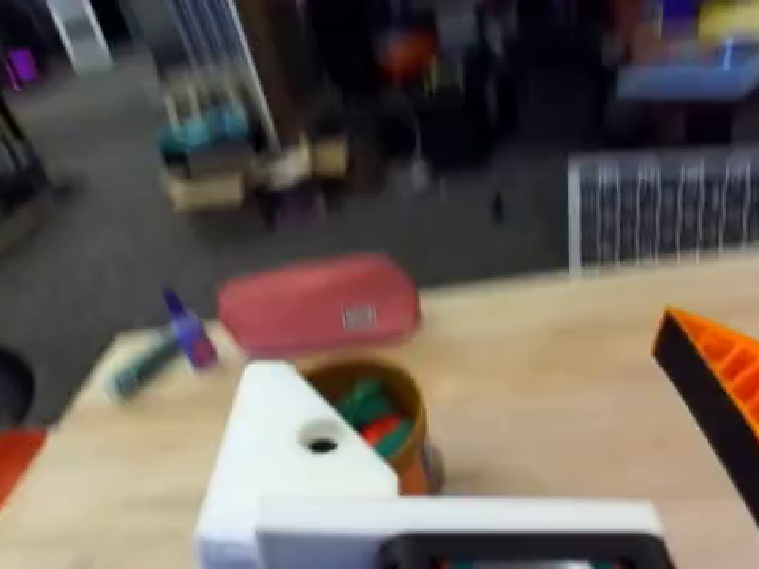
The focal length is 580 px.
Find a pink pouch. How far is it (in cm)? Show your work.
Location: (318, 304)
Opposite edges: (221, 321), (416, 291)
Span in the image = √((416 − 221)² + (321 − 291)²) = 197 px
Physical span ≈ 23.3 cm
Distance = focal length × physical span / span in the image = 580 × 23.3 / 197 = 68.6 cm
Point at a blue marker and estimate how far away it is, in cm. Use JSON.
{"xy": [184, 329], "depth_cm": 68.0}
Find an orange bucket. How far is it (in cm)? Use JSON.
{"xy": [372, 414], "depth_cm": 47.6}
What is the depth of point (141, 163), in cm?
433.6
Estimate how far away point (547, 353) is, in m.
0.577
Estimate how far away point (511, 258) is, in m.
2.349
